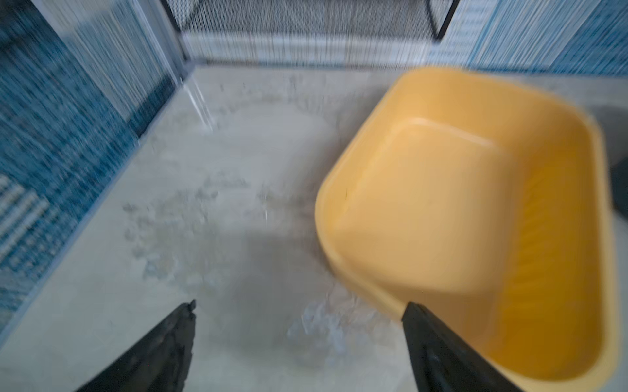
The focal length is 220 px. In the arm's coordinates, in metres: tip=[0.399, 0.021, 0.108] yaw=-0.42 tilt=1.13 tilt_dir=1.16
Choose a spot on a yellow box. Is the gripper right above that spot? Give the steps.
Yellow box: at (458, 203)
Going straight down, the gripper lands at: (308, 338)
Gap right in the picture ~ 0.149 m
Gap up in the picture ~ 0.104 m
Picture right, in the arm's axes = (cos(yaw), sin(yaw)) = (cos(-0.42), sin(-0.42)) = (0.913, -0.408)
Picture up, in the arm's axes = (-sin(yaw), cos(yaw)) = (0.408, 0.913)
Move = gap right * picture right + gap up * picture up = 0.149 * (0.913, -0.408) + 0.104 * (0.408, 0.913) = (0.178, 0.034) m
New position = tip + move = (0.399, 0.021) + (0.178, 0.034) = (0.577, 0.055) m
Length of the move = sqrt(0.178**2 + 0.034**2) = 0.181 m
Lined up (within 0.02 m)? 0.181 >= 0.02, so no
